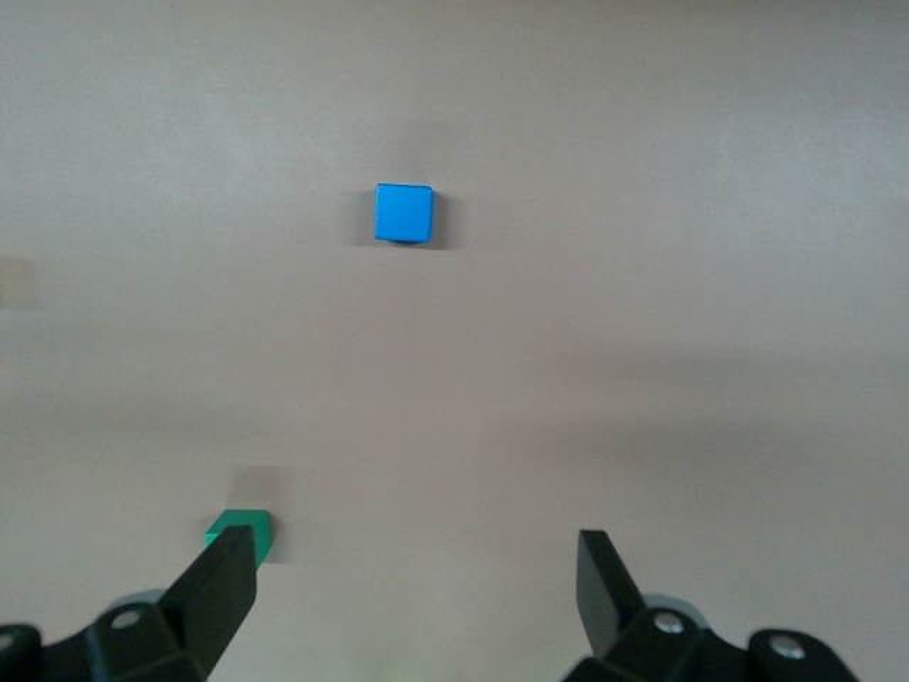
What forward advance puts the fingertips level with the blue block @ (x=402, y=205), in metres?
Ignoring sideways offset, the blue block @ (x=402, y=205) is ahead of the fingertips along the gripper's pointing direction by 0.342 meters.
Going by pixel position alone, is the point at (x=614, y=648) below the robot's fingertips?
Yes.
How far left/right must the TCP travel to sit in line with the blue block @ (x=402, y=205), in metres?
Relative to the jaws, the side-to-side position of the blue block @ (x=402, y=205) is 0.035 meters to the left.
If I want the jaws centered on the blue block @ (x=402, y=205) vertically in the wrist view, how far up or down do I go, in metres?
The gripper's vertical error to the blue block @ (x=402, y=205), expressed in its own frame, is 0.143 meters up.
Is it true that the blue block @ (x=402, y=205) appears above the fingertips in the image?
Yes.
